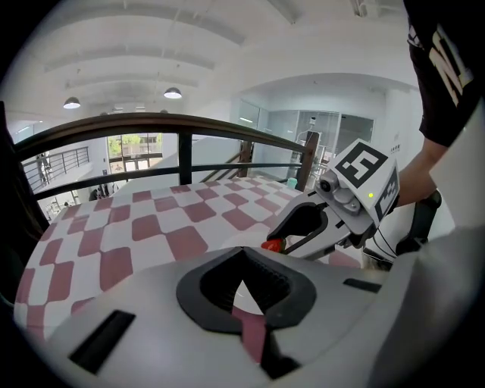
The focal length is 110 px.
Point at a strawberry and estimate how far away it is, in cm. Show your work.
Pixel: (272, 245)
Opposite edges: (261, 245), (285, 245)
Span in the image = 285 − 261 = 24 px
Physical span ≈ 3.4 cm
Distance from the camera = focal length × physical span ÷ span in the image = 110 × 3.4 ÷ 24 = 15.6 cm
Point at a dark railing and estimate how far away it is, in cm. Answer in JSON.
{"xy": [151, 125], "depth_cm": 32.1}
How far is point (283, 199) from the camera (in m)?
0.46
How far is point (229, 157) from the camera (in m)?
2.33
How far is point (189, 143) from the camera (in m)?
0.45
